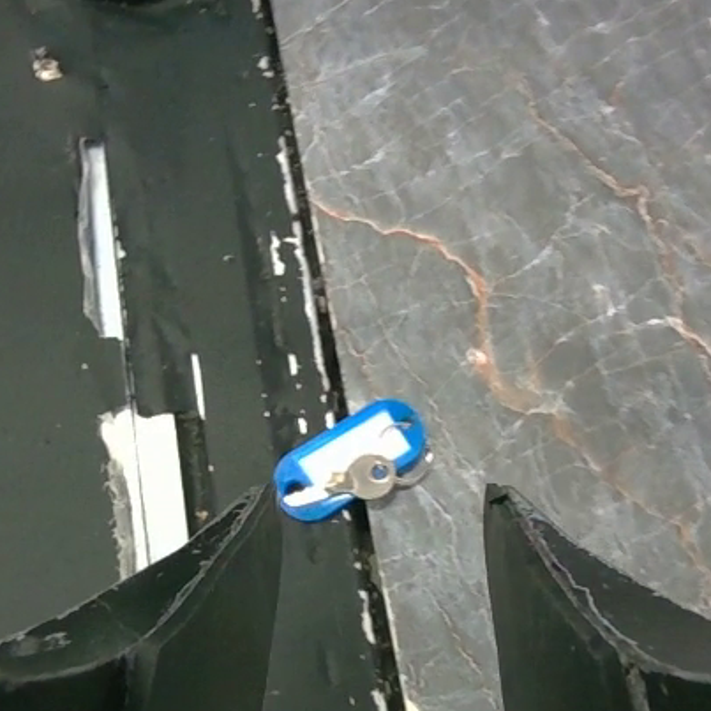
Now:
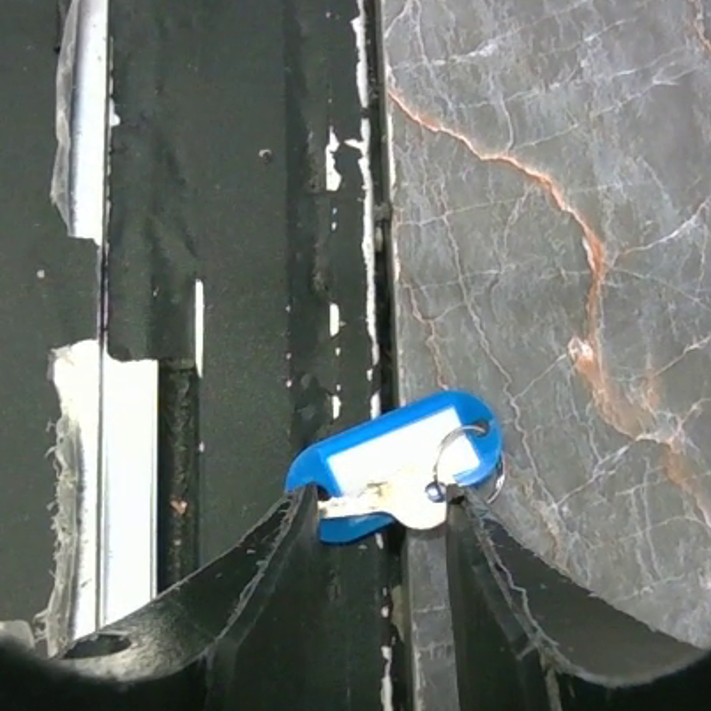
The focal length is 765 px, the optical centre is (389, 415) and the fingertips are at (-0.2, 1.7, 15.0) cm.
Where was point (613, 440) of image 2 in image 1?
[510, 417]
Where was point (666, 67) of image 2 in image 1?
[511, 144]
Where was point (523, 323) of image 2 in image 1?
[430, 344]
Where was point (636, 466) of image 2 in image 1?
[530, 433]
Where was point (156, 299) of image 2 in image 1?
[166, 371]
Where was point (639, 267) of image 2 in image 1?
[512, 289]
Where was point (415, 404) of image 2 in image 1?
[357, 413]
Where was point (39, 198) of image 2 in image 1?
[77, 315]
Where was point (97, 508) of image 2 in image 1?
[143, 520]
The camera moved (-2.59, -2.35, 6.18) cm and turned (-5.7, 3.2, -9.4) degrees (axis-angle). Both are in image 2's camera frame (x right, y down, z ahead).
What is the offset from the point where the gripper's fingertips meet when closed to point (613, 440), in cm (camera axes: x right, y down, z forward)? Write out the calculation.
Same point in image 1: (510, 417)
Lens distortion: small
Corrected for the turn = (510, 417) rotated by (5.7, -3.2, 9.4) degrees = (471, 357)
Disparity in x = 471 - 613 = -142 px
Pixels from centre = 471 - 389 = 82 px
Depth = (focal length * move right - pixels from centre * move ahead) / disparity = (765 * (-2.59) - 82 * 6.18) / (-142) = (-1981.35 - 506.76) / (-142) = -2488.11 / (-142) = 17.5 cm
Right of the camera = (x - centre x) * depth / focal length = (613 - 389) * 17.5 / 765 = 5.1 cm
Down from the camera = (y - centre y) * depth / focal length = (440 - 415) * 17.5 / 765 = 0.6 cm
From the fingertips = (right, down, depth) - fingertips = (5.1, 0.6, 17.5) - (-0.2, 1.7, 15.0) = (5.3, -1.1, 2.5) cm
Between the fingers? no
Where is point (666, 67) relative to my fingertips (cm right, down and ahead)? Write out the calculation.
Same point in image 1: (511, 144)
Lens distortion: small
Corrected for the turn = (511, 144) rotated by (5.7, -3.2, 9.4) degrees = (522, 79)
Disparity in x = 522 - 666 = -144 px
Pixels from centre = 522 - 389 = 133 px
Depth = (focal length * move right - pixels from centre * move ahead) / disparity = (765 * (-2.59) - 133 * 6.18) / (-144) = (-1981.35 - 821.94) / (-144) = -2803.29 / (-144) = 19.5 cm
Right of the camera = (x - centre x) * depth / focal length = (666 - 389) * 19.5 / 765 = 7.1 cm
Down from the camera = (y - centre y) * depth / focal length = (67 - 415) * 19.5 / 765 = -8.9 cm
From the fingertips = (right, down, depth) - fingertips = (7.1, -8.9, 19.5) - (-0.2, 1.7, 15.0) = (7.3, -10.6, 4.5) cm
Between the fingers? no
